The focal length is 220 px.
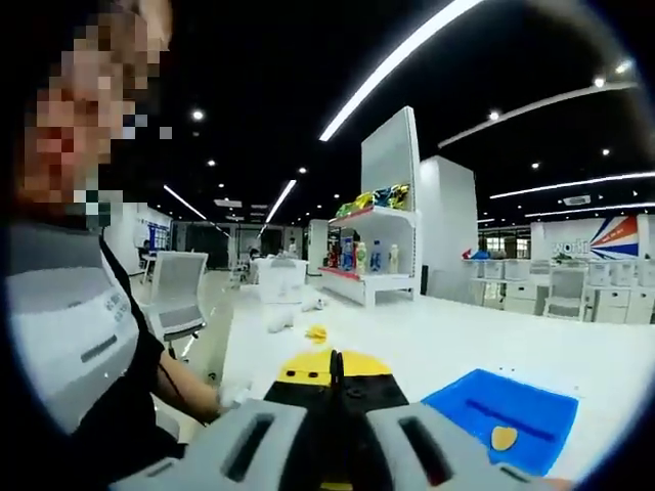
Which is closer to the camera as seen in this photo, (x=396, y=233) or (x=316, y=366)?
(x=316, y=366)

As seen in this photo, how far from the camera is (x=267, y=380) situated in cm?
39.3

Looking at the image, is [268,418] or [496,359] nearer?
[268,418]

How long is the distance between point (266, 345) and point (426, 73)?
2.70 m

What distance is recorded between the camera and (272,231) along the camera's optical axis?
20.356ft

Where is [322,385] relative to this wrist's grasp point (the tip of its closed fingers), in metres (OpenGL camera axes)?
(-0.018, 0.000, 0.055)

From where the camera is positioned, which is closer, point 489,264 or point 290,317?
point 290,317

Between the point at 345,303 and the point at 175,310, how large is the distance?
1.13 m

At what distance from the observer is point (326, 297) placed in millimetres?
1358

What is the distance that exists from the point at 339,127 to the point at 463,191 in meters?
2.26

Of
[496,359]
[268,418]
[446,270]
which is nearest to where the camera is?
[268,418]

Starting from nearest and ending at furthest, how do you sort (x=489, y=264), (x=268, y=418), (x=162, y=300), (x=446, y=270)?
(x=268, y=418), (x=162, y=300), (x=489, y=264), (x=446, y=270)

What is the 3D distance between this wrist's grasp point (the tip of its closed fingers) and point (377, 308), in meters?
1.01

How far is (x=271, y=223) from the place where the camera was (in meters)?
6.22

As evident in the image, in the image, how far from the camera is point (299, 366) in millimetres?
86

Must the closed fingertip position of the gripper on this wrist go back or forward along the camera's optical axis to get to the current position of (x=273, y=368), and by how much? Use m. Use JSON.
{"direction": "forward", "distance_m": 0.318}

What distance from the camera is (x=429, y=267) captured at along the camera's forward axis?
291.6 centimetres

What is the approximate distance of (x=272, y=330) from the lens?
0.69 meters

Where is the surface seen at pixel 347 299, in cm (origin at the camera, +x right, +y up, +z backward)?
(5.5, -32.9, -131.9)

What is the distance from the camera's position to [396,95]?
2.11m

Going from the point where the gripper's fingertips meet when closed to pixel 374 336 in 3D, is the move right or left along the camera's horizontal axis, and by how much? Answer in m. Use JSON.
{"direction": "right", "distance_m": 0.112}

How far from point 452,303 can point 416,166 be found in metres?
0.90

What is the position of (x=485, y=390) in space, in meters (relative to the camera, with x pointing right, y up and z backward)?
(0.263, -0.258, -0.253)

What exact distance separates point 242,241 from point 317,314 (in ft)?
19.40

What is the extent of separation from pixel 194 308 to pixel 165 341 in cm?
38.7

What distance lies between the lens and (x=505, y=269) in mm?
1981

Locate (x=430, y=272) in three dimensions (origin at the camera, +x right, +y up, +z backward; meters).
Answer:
(1.277, -0.366, -2.808)
